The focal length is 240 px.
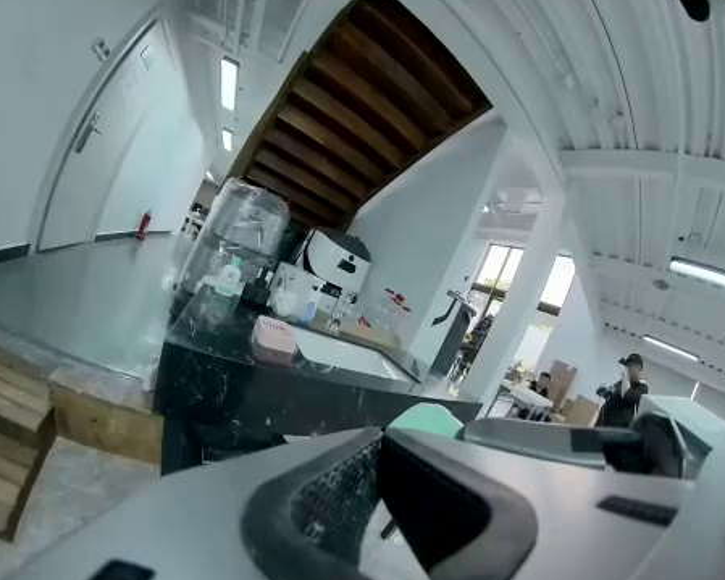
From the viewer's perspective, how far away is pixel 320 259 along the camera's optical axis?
6.052 ft

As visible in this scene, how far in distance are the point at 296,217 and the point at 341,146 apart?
1009 mm

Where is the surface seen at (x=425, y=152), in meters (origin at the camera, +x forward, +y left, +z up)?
(1.955, -0.527, 1.205)

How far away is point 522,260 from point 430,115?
1443 mm

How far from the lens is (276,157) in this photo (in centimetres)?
221.5

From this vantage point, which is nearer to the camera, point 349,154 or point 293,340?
point 293,340

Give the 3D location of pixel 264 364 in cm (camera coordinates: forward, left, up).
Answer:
(41.7, 18.1, -13.2)

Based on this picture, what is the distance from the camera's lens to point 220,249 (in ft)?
5.000

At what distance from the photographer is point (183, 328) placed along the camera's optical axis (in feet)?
1.265

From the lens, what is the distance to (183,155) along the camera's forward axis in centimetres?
284.8

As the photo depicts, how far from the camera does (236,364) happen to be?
14.95 inches

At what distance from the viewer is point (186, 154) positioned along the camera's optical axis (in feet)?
9.538

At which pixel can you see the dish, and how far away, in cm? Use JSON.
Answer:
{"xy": [272, 336], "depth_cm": 50.3}

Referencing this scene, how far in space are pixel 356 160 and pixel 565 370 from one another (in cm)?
613.1

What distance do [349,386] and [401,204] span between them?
1.974m

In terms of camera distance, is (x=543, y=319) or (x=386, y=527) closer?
(x=386, y=527)

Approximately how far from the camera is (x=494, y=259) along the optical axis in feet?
14.827

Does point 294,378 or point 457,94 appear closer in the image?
point 294,378
